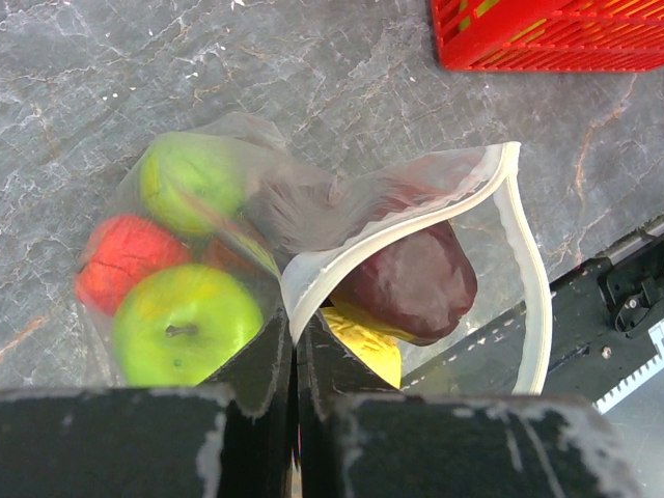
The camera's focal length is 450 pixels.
Q1. Tell me: the point at (638, 67) or the point at (516, 60), which is nearer the camera?
A1. The point at (516, 60) is nearer.

Q2. Am I right that the point at (158, 128) is closer to the camera than the point at (642, 200), or not? Yes or no?
A2. yes

Q3. What is the direct line distance between the point at (516, 60) and the point at (158, 128)?
A3. roughly 30.0 cm

Q4. Estimate how far from the lens the point at (342, 363) is.
A4. It's about 9.2 cm away.

Q5. Camera distance of the point at (122, 285)?
A5. About 24.8 cm from the camera.

Q6. Is the point at (558, 355) less than 100 cm from the camera? Yes or no?
A6. yes

